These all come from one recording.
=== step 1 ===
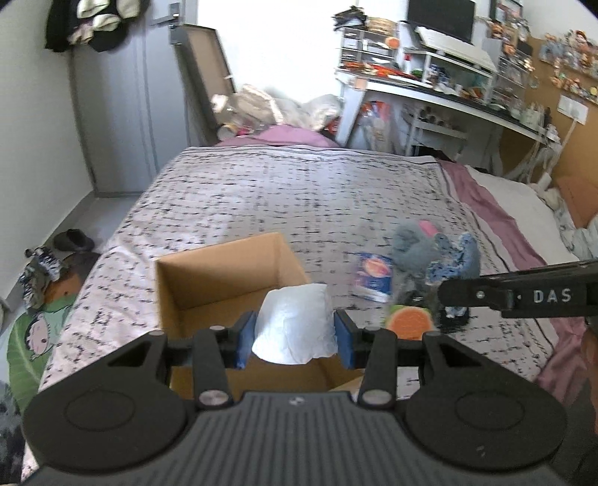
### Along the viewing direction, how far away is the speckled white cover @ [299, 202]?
Seen from the camera, the speckled white cover @ [299, 202] lies at a depth of 55.9 centimeters.

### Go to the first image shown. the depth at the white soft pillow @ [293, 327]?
The camera sees the white soft pillow @ [293, 327] at a depth of 13.4 centimeters.

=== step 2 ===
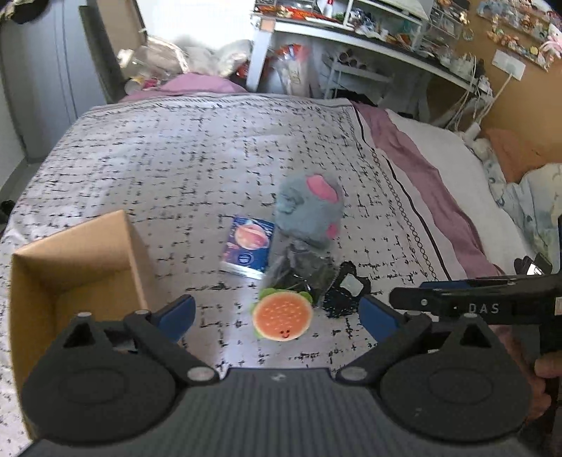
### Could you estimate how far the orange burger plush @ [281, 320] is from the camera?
From the viewpoint of this photo, the orange burger plush @ [281, 320] is 23.9 centimeters away.

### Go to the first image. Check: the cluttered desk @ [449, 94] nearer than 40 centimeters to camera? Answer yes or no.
No

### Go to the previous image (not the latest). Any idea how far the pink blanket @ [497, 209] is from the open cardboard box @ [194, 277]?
The real-world distance between the pink blanket @ [497, 209] and the open cardboard box @ [194, 277] is approximately 67.5 centimeters.

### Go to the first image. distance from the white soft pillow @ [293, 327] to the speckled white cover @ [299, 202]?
The straight-line distance between the white soft pillow @ [293, 327] and the speckled white cover @ [299, 202] is 44.6 centimeters.

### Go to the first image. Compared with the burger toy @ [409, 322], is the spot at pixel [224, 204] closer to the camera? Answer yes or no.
No

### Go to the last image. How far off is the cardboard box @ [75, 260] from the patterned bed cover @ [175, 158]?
The estimated distance from the cardboard box @ [75, 260] to the patterned bed cover @ [175, 158] is 26.8 centimeters.

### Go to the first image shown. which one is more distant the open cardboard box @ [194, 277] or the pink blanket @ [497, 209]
Of the open cardboard box @ [194, 277] and the pink blanket @ [497, 209], the camera is farther from the pink blanket.

